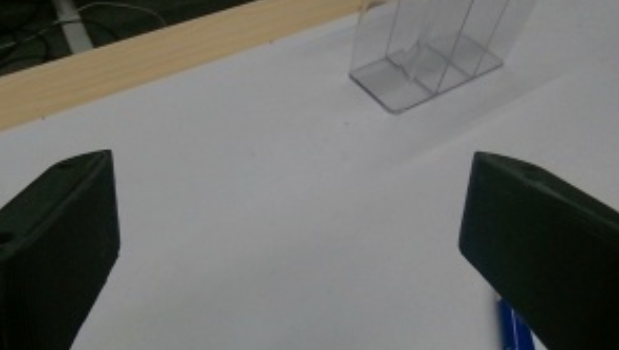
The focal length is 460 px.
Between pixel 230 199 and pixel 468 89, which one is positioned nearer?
pixel 230 199

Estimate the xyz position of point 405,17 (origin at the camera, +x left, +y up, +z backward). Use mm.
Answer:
(-61, 102, -304)

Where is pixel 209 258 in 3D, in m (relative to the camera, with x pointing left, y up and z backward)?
(0.059, -0.049, -0.265)

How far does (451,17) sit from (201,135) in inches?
7.36

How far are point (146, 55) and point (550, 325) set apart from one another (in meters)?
0.41

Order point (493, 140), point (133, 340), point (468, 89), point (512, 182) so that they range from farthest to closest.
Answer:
point (468, 89)
point (493, 140)
point (133, 340)
point (512, 182)

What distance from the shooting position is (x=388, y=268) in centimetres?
27.3

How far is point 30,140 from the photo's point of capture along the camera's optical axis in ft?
1.02

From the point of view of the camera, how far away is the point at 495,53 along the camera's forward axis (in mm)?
382

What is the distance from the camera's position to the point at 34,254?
0.217ft

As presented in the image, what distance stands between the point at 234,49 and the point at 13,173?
22.5 centimetres

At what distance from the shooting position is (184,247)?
267 mm

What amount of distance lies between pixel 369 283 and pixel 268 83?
18.5cm

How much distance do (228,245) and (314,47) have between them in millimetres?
213

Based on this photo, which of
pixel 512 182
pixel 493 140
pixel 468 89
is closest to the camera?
pixel 512 182

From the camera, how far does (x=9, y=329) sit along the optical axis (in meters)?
0.06

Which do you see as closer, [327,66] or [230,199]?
[230,199]

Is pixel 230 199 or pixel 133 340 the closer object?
pixel 133 340

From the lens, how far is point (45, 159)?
300mm

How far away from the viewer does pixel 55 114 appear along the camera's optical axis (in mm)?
329

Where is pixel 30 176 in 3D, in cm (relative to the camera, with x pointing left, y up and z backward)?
(18.9, -0.1, -29.1)

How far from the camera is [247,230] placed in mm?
280

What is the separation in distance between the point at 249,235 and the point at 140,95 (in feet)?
0.51
